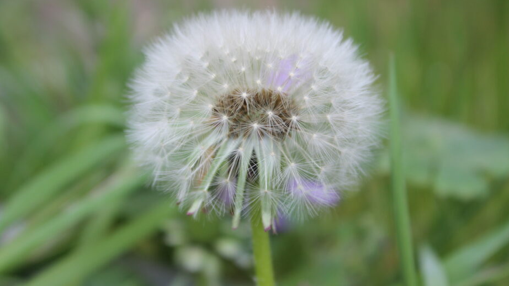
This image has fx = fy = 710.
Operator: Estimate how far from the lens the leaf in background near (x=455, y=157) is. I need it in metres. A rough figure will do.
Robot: It's 0.18 m away.
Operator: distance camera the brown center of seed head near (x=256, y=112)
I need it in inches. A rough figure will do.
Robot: Estimated at 5 in.
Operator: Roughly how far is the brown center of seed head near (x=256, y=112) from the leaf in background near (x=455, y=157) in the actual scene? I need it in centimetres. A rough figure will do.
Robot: It's about 9 cm.
